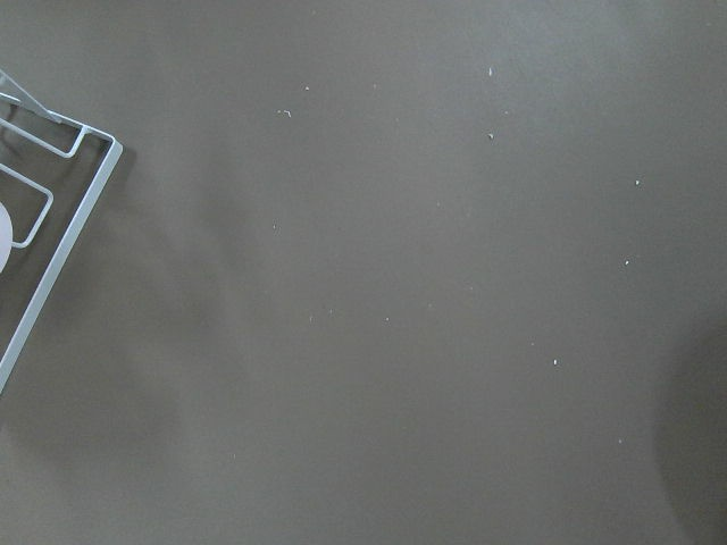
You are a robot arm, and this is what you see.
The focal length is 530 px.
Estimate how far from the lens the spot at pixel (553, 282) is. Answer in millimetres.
~390 millimetres

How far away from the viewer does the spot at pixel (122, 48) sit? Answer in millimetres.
~415 millimetres

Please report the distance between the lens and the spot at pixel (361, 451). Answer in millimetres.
~363 millimetres

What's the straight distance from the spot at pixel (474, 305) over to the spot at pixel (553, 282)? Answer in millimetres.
~62 millimetres

